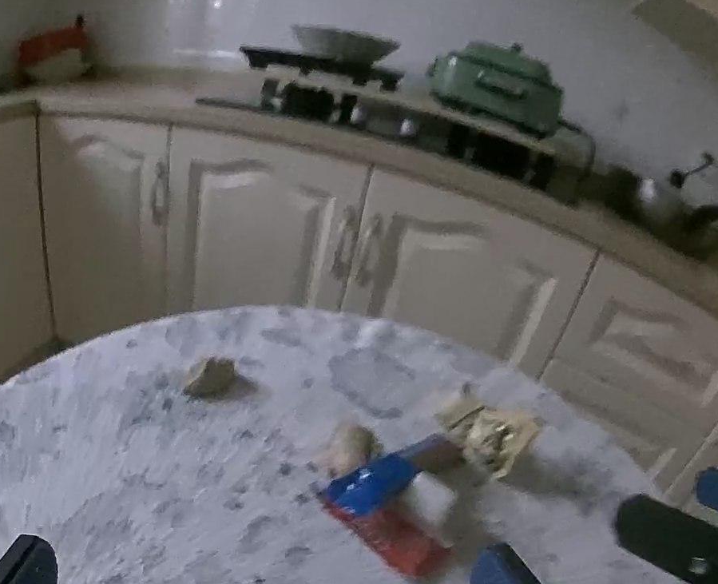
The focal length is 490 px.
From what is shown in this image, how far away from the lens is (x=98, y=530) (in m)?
0.215

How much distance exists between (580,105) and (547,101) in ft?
1.499

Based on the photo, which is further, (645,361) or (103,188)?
(103,188)

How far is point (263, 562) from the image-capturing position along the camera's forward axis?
0.228m

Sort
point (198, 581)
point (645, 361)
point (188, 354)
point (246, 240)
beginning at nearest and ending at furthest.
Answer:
point (198, 581) < point (188, 354) < point (645, 361) < point (246, 240)

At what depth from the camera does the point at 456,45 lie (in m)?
1.252

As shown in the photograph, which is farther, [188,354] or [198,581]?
[188,354]

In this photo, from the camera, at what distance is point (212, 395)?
33.0 cm

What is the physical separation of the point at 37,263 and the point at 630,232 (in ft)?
4.488

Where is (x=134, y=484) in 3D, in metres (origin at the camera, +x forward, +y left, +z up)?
(0.248, 0.124, -0.106)

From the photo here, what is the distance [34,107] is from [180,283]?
578 millimetres

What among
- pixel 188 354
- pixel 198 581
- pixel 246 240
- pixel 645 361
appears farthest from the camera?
pixel 246 240

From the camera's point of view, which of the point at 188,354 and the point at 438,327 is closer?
the point at 188,354

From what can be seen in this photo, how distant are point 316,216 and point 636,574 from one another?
78.6cm

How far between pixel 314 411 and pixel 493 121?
74.8 centimetres

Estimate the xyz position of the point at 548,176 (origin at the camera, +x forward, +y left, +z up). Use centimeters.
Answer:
(103.0, -41.4, 26.3)

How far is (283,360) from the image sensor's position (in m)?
0.383

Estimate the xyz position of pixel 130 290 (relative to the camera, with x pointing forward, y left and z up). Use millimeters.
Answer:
(1131, 541, 18)

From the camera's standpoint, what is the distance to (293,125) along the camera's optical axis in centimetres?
87.7

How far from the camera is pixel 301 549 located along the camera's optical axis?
0.242 m

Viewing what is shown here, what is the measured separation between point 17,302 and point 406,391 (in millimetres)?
1148

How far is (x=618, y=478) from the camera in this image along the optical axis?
36.0cm

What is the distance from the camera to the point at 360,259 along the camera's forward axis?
944 mm
